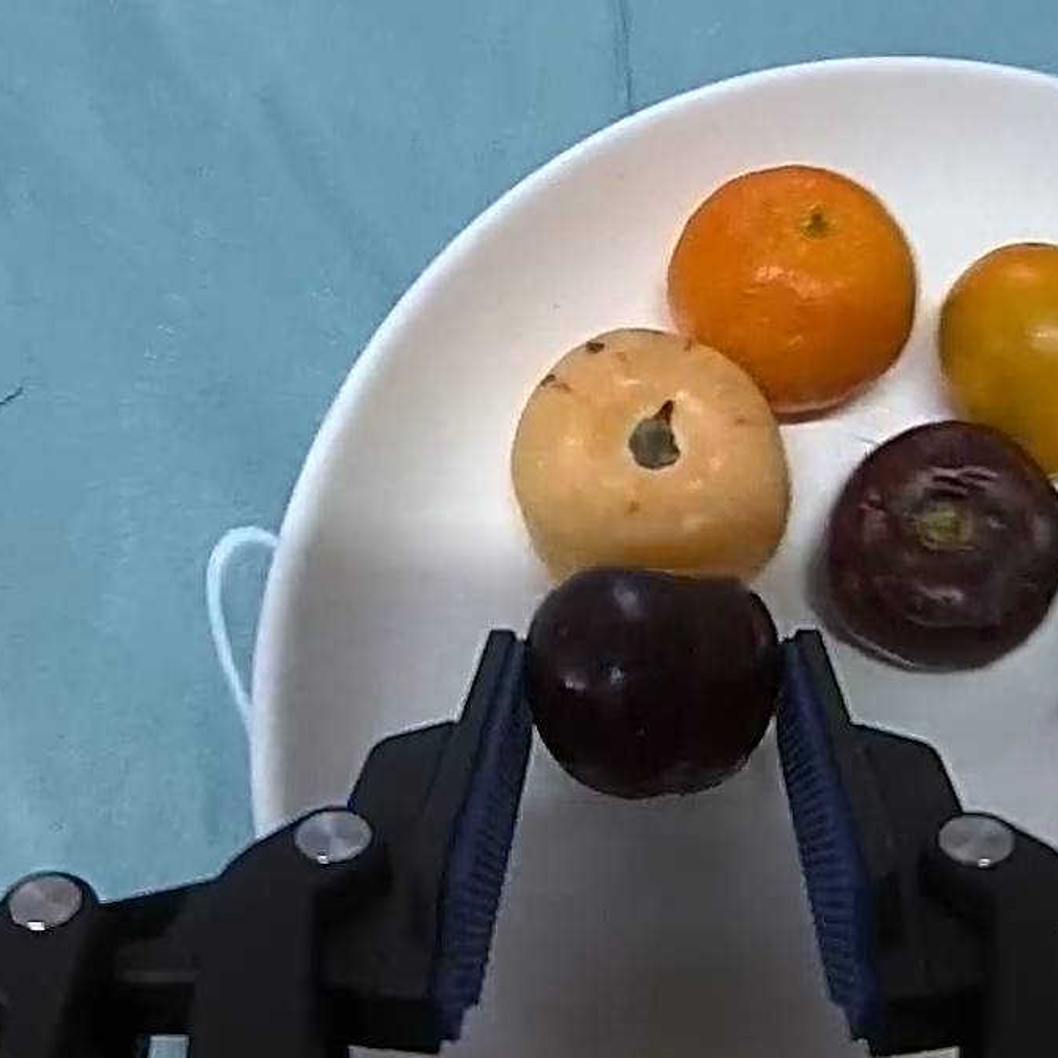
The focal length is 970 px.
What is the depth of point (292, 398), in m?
0.183
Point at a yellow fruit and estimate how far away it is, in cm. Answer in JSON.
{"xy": [1038, 354], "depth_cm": 15.7}
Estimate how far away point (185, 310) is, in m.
0.191
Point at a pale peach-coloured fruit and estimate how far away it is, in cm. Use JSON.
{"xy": [651, 457], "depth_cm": 14.5}
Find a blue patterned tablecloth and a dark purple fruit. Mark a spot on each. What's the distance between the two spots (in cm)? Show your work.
Blue patterned tablecloth: at (19, 275), depth: about 19.3 cm
Dark purple fruit: at (946, 548), depth: about 14.8 cm
Difference across the image: about 20.3 cm
Depth difference = 19.3 - 14.8 = 4.5 cm
Straight-line distance = sqrt(difference across the image^2 + depth difference^2) = sqrt(20.3^2 + 4.5^2) = 20.8 cm
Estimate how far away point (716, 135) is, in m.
0.180
